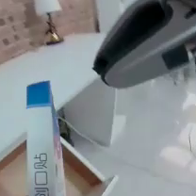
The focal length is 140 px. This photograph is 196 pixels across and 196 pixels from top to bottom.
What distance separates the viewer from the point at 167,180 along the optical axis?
924mm

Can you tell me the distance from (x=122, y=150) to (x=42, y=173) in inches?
43.86

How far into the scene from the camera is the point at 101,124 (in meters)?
1.067

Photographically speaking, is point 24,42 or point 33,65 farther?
point 24,42

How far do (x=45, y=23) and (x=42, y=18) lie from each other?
0.043 metres

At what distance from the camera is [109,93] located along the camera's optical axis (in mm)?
916

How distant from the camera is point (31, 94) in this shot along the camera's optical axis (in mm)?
108

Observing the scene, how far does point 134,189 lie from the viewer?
0.857 metres

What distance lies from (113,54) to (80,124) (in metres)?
1.101

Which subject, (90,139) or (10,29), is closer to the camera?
(10,29)

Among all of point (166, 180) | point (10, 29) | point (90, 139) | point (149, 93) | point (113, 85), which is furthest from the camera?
point (149, 93)

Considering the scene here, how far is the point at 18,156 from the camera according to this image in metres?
0.400

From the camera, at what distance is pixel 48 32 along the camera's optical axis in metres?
0.937

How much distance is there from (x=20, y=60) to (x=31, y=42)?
0.255 m

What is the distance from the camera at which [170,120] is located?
4.649ft

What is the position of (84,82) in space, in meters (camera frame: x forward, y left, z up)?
(0.461, 0.042, 0.049)

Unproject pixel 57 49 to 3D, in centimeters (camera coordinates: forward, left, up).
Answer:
(83.2, 22.2, 29.6)

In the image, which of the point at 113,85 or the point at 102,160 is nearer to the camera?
the point at 113,85

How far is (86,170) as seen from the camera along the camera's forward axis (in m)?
0.416

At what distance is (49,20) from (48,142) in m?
1.009

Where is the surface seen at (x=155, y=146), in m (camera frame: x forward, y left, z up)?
(1.164, -0.482, -0.372)

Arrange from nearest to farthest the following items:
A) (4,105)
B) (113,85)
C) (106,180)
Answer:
(113,85), (4,105), (106,180)

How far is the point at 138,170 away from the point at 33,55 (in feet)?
3.386
